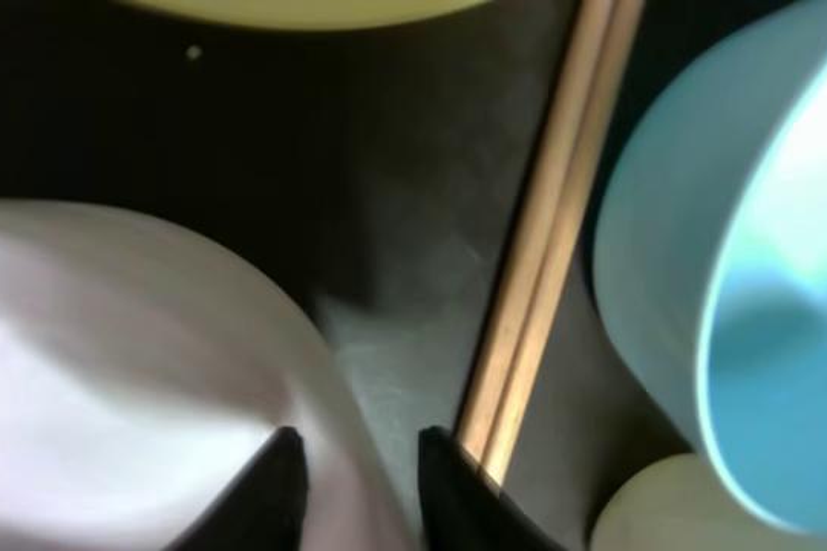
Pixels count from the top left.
<question>What's the fingertip-to-target distance if the target is the light blue bowl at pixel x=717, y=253 in millimeters?</question>
<answer>approx. 70 millimeters</answer>
